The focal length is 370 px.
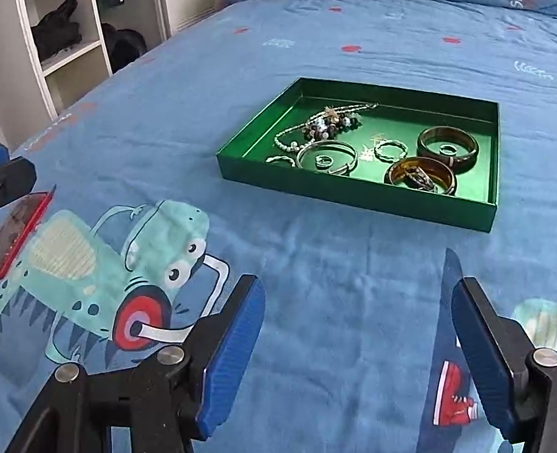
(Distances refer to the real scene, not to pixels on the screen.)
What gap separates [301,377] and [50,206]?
1.427ft

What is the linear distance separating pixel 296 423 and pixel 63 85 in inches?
70.53

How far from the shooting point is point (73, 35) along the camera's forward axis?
46.55 inches

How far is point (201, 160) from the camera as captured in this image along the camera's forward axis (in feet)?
1.53

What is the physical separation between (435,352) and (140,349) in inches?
9.44

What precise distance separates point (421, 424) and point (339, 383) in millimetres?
64

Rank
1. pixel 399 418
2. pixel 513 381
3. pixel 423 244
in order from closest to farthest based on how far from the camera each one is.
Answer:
pixel 513 381 → pixel 399 418 → pixel 423 244

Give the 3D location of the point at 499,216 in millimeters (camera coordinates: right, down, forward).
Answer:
(214, -6, 319)

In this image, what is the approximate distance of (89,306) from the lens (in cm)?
34.3

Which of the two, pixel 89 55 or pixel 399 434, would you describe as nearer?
pixel 399 434

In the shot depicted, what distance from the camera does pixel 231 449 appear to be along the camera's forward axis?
23.0 centimetres

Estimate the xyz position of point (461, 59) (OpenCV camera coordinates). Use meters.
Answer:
(0.355, -0.330, 0.624)

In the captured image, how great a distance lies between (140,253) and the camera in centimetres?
37.9

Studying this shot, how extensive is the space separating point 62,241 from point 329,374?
0.36 metres

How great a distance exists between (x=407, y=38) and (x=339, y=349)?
29.96 inches

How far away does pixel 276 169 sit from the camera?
383 mm

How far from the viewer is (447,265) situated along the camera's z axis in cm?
29.3

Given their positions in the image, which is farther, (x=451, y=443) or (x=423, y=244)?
(x=423, y=244)

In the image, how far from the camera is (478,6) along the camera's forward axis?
1.00m

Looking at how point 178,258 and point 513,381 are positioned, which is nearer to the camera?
point 513,381

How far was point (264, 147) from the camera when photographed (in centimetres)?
46.4

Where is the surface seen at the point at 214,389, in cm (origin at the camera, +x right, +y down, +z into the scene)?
(-1.5, 3.5, 7.5)

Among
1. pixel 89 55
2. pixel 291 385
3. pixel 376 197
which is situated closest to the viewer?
pixel 291 385
